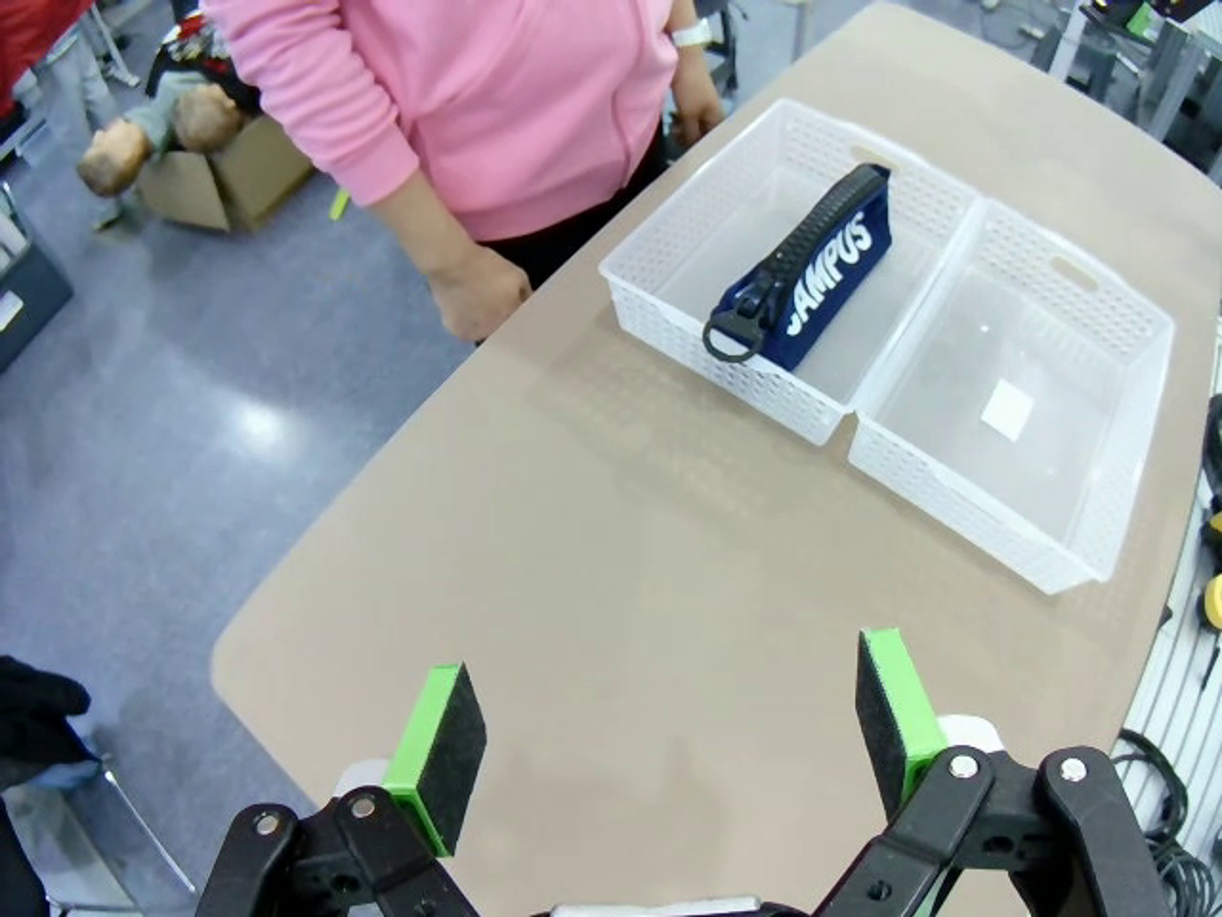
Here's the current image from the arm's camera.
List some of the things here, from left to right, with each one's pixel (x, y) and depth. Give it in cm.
1. brown cardboard box: [241, 186]; 179.7 cm
2. white plastic basket: [665, 279]; 57.8 cm
3. navy blue pencil case: [778, 312]; 48.3 cm
4. white plastic basket: [1016, 409]; 51.5 cm

